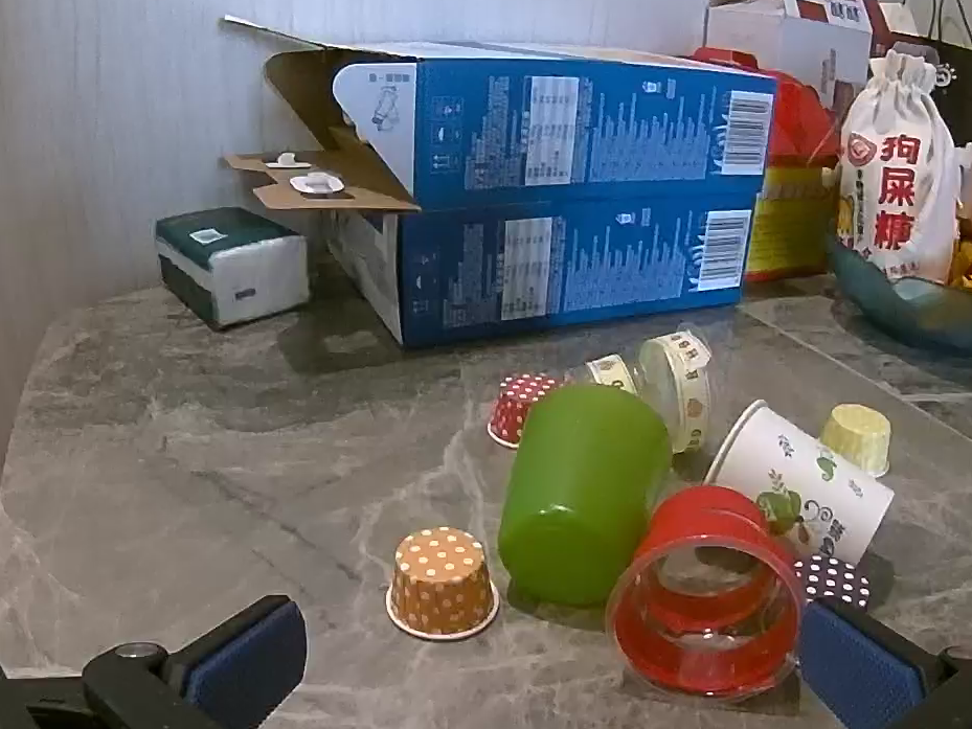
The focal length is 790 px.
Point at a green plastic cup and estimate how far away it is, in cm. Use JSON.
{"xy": [585, 492], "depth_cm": 31.7}
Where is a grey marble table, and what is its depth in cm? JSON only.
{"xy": [154, 479], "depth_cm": 39.7}
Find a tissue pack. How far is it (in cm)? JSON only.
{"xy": [232, 265], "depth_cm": 55.4}
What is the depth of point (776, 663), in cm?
28.4
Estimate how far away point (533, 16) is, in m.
0.73
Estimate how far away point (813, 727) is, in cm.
28.1
